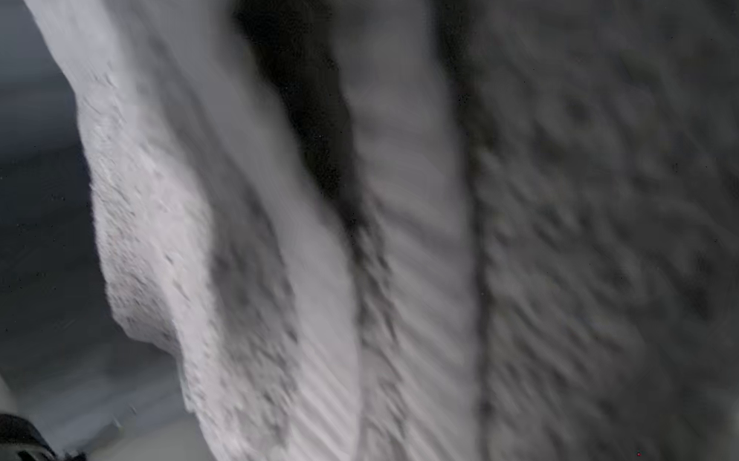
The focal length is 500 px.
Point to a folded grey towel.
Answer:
(573,207)

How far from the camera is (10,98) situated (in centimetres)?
35.0

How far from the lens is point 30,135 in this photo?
14.68 inches

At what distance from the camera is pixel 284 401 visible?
9.6 cm

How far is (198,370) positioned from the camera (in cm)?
12.4
